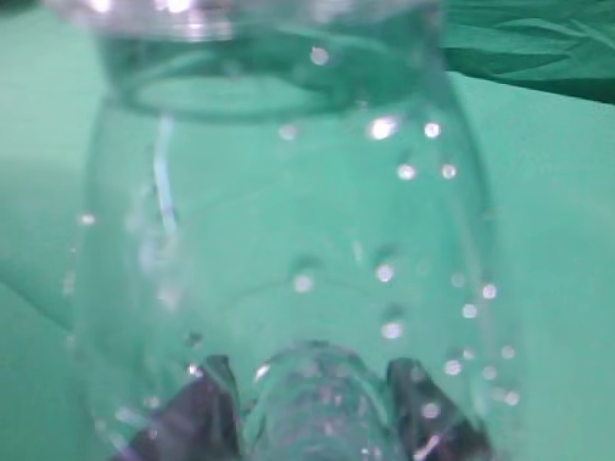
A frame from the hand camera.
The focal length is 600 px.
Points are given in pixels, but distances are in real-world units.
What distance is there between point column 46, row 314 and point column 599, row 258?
28 cm
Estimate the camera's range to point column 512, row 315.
27 cm
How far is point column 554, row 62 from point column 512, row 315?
26 cm
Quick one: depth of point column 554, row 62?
45 cm
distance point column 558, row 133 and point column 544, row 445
24 cm
